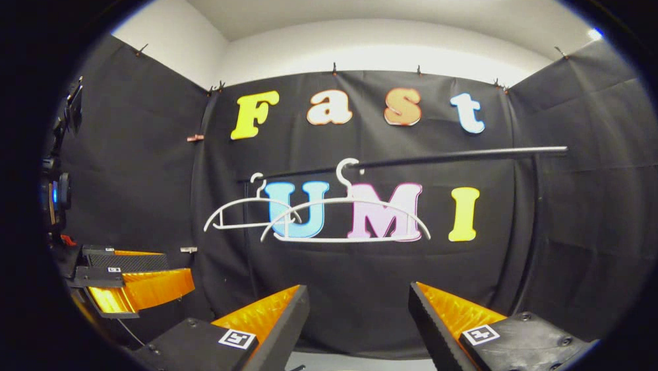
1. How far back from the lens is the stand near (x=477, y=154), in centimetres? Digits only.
27.1
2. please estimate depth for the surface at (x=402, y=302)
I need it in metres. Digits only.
0.852
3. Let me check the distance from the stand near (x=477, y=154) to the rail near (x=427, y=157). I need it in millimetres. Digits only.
87
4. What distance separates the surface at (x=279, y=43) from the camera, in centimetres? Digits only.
146.1
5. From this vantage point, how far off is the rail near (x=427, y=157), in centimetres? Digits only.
32.7
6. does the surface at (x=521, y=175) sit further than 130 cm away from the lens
No.
